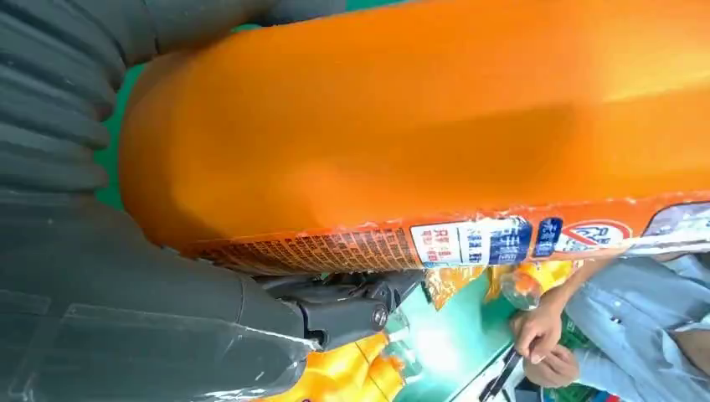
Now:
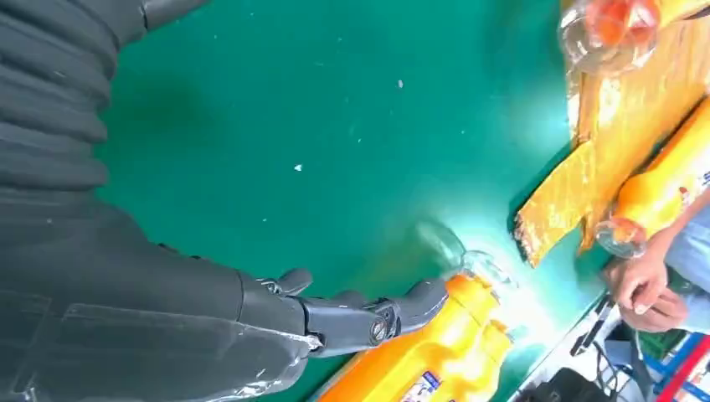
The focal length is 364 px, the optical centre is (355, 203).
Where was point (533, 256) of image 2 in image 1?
[438, 298]
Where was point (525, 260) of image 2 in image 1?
[430, 302]
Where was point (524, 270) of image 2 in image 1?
[427, 311]
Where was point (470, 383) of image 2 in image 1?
out of view
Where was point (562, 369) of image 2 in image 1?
out of view
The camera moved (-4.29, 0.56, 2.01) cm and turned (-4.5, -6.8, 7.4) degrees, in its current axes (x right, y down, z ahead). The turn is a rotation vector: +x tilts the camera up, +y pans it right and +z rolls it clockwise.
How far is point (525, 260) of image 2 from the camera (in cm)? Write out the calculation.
Same point in image 1: (430, 302)
Lens distortion: small
Corrected for the turn = (430, 302) rotated by (4.5, 6.8, -7.4) degrees = (485, 261)
Parallax in x = 485 - 525 = -40 px
Pixels from centre = 485 - 355 = 130 px
Depth = (focal length * move right - pixels from centre * move ahead) / parallax = (364 * (-4.29) - 130 * 2.01) / (-40) = (-1561.56 - 261.3) / (-40) = -1822.86 / (-40) = 45.6 cm
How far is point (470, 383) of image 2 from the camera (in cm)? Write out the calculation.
Same point in image 1: out of view, so can't triangulate
Depth by eye ~ 36.5 cm
